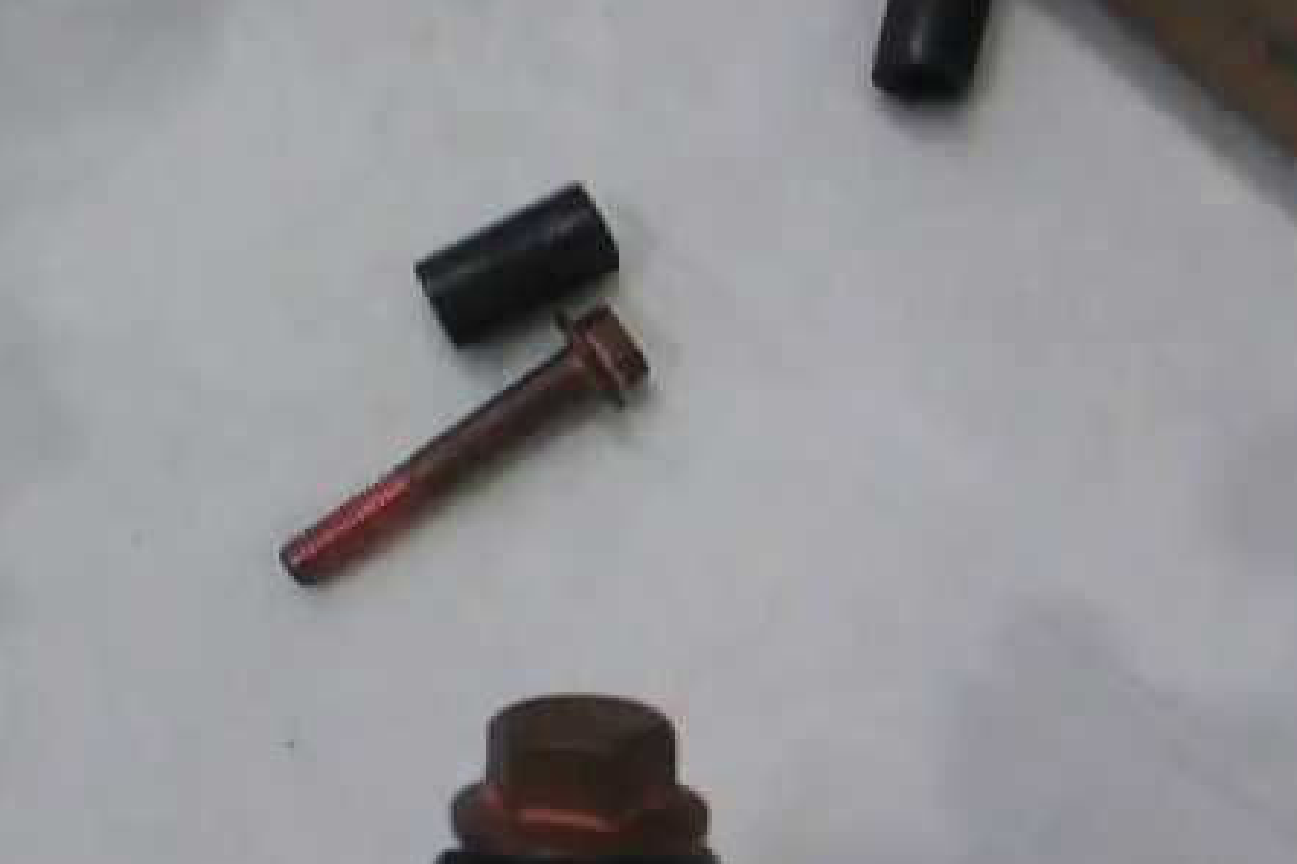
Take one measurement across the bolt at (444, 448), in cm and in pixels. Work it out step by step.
Physical size ≈ 7.1 cm
Edges: (297, 536), (629, 338)
Size in pixels = √((629 - 297)² + (536 - 338)²) = 387 px
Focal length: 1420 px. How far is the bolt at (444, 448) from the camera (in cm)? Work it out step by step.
Depth = focal length · physical size / size in pixels = 1420 · 7.1 / 387 = 26.1 cm
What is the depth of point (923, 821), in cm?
25.3
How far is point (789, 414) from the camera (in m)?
0.263
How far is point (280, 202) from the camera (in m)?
0.272
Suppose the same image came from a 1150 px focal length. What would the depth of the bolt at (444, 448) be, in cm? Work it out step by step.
Depth = focal length · physical size / size in pixels = 1150 · 7.1 / 387 = 21.1 cm
